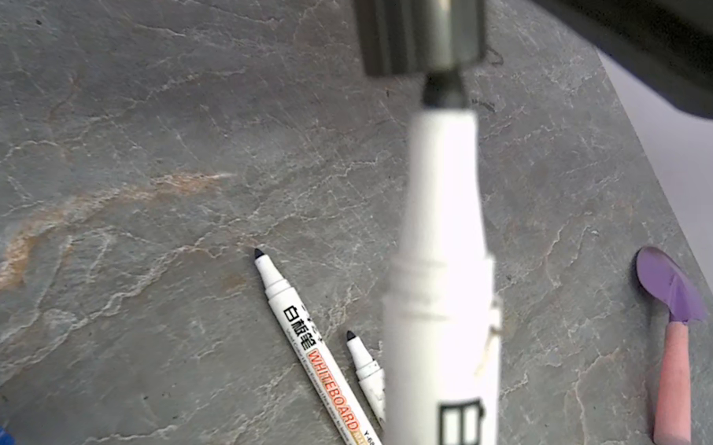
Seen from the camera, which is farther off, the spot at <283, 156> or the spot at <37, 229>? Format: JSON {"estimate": "spot at <283, 156>"}
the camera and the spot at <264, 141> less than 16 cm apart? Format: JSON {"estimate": false}
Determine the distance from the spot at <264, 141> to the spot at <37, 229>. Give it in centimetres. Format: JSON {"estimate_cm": 11.7}
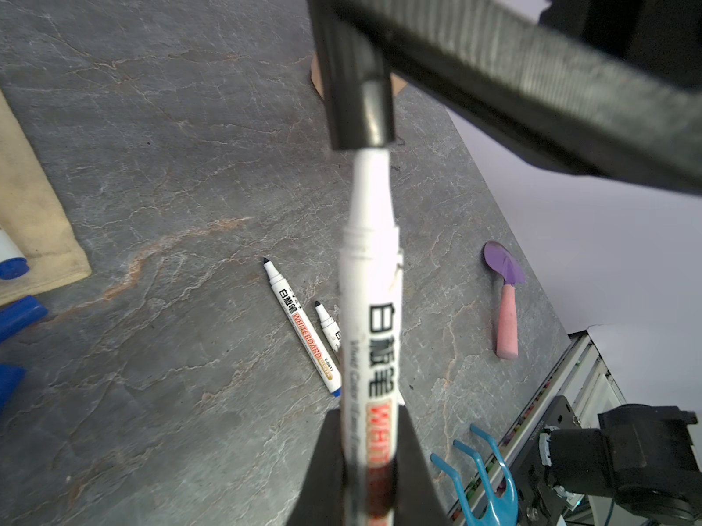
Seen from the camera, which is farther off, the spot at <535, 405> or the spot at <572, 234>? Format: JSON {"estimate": "spot at <572, 234>"}
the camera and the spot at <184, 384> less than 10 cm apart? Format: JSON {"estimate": false}
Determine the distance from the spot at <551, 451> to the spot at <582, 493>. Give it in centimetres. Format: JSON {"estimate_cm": 4.1}
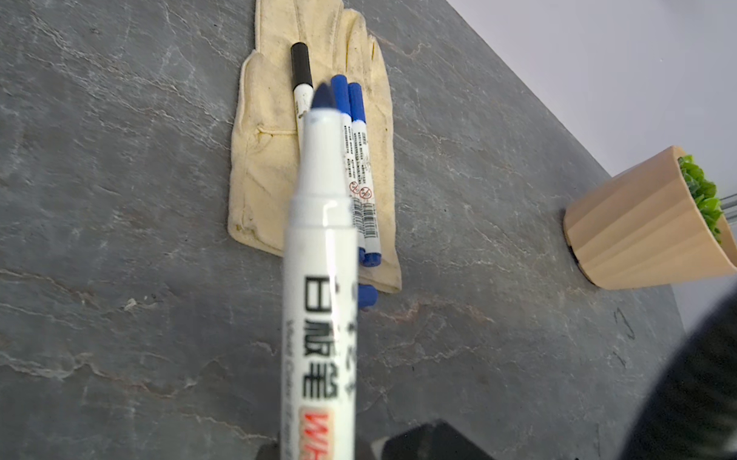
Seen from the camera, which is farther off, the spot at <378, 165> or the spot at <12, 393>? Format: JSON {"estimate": "spot at <378, 165>"}
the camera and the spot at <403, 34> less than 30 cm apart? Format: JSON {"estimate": false}
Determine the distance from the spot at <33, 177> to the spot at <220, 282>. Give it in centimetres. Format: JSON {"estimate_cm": 9.7}
